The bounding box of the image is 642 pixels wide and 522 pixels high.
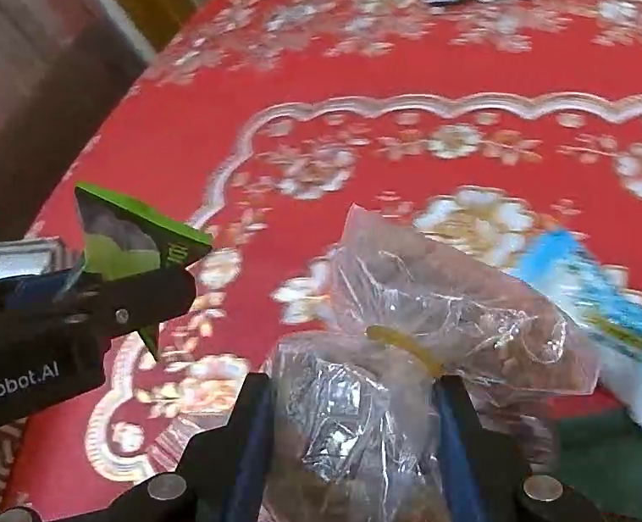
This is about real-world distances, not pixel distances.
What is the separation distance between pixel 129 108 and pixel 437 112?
0.337 metres

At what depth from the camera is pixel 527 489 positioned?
73 mm

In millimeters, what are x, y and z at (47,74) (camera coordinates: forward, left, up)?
(623, 385, 259)

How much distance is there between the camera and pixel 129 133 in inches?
18.08

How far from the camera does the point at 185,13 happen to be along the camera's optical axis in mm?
743

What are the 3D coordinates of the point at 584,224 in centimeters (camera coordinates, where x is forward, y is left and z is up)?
(21.9, -12.2, 1.7)

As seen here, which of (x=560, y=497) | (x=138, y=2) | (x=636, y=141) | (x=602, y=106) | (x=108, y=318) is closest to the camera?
(x=560, y=497)

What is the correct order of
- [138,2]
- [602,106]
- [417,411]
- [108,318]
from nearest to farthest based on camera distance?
[417,411] < [108,318] < [602,106] < [138,2]

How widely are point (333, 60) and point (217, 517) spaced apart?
360 mm

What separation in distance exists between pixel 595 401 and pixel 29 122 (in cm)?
71.1

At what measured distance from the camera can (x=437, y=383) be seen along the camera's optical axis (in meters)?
0.107

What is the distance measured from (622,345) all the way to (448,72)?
0.220 meters

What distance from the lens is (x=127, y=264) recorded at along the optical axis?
0.586 ft

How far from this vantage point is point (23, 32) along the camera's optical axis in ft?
1.890

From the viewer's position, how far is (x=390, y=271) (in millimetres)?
126

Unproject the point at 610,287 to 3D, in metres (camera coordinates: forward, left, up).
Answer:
(0.169, -0.105, -0.010)

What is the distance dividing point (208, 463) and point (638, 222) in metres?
0.212

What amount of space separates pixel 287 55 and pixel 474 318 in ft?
1.161

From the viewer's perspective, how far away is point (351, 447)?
0.337 ft

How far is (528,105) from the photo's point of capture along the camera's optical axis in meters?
0.273

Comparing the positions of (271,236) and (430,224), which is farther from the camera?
(271,236)

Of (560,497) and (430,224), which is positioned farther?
(430,224)

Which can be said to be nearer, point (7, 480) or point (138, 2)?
point (7, 480)
